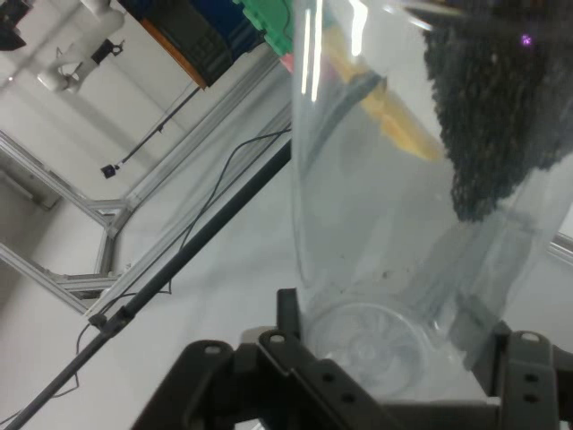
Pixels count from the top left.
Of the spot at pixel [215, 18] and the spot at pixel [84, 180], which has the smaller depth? the spot at pixel [215, 18]
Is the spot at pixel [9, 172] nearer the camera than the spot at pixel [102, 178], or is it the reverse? the spot at pixel [102, 178]
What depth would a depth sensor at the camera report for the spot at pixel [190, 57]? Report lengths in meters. approximately 2.17 m
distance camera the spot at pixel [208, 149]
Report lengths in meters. approximately 2.43 m
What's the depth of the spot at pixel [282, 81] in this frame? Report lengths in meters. approximately 2.39 m
